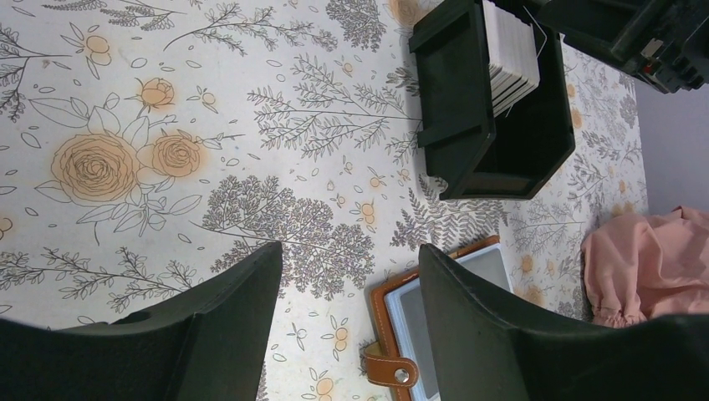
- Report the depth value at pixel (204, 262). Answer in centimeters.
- ~22.0 centimeters
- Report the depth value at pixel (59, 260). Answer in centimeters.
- ~18.3 centimeters
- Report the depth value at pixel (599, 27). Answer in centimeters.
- ~23.3 centimeters
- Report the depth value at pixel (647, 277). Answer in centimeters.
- ~42.2 centimeters
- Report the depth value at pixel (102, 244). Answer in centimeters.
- ~19.4 centimeters
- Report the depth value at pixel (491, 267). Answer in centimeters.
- ~33.0 centimeters
